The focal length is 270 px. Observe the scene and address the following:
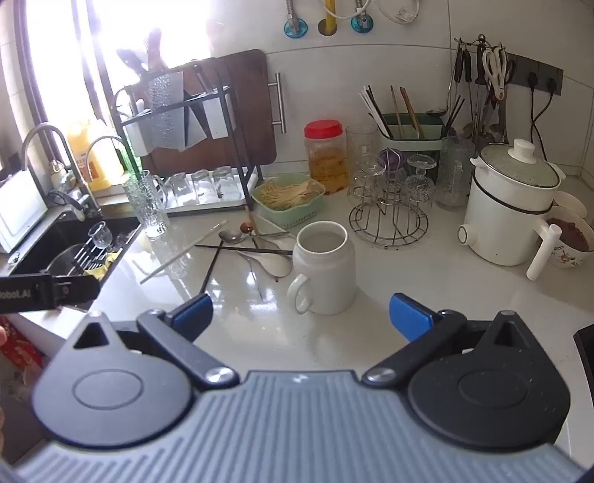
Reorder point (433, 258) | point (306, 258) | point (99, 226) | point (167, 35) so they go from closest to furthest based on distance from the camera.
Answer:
point (306, 258), point (433, 258), point (167, 35), point (99, 226)

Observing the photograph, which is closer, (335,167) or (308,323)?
(308,323)

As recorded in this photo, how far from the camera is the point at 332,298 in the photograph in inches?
15.25

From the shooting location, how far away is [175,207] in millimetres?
711

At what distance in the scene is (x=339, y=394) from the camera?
50 millimetres

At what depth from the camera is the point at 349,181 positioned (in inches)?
28.04

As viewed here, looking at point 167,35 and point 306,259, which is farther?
point 167,35

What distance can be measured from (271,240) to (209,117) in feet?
1.005

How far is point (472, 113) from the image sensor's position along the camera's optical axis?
0.562m

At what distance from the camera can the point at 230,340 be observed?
39.8 cm

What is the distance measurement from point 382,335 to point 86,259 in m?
0.912

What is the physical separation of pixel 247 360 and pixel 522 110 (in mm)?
924

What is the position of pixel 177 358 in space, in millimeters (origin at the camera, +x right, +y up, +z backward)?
(-33, -34, -61)

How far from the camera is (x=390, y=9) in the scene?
1.555ft

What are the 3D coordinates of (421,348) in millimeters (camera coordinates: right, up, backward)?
(33, -33, -65)

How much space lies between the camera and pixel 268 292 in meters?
0.471

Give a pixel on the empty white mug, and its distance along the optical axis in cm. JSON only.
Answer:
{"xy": [324, 268], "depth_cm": 35.7}

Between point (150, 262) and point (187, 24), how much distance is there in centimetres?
63.0
